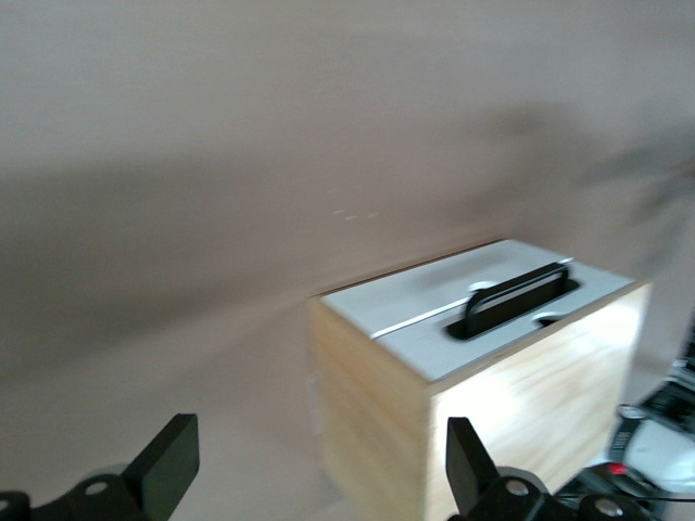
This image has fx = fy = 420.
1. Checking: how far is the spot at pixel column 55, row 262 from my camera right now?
0.333 meters
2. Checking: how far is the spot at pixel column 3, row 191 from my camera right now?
0.302 meters
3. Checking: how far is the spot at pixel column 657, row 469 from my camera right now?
0.813 meters
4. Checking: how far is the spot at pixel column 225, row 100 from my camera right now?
0.365 meters
